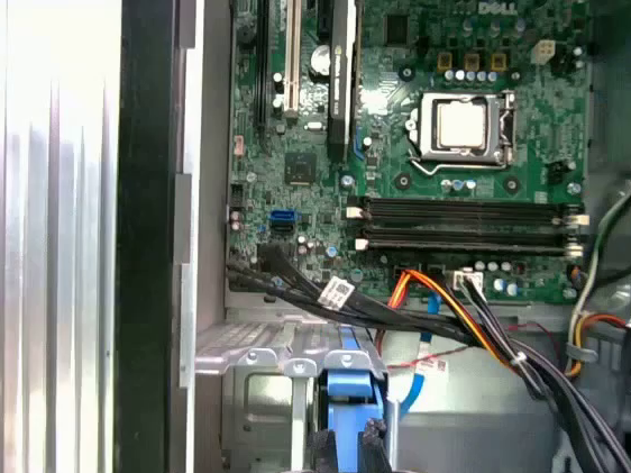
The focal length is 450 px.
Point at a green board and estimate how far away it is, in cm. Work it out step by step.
Position in the image: (550, 117)
Edge pixels: (234, 140), (585, 152)
Apparent span = √((585 − 234)² + (152 − 140)²) = 351 px
Real span ≈ 24.6 cm
Distance from the camera = focal length × real span ÷ apparent span = 450 × 24.6 ÷ 351 = 31.5 cm
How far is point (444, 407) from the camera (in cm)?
30.9
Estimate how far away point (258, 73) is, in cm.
30.7
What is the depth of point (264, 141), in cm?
31.1
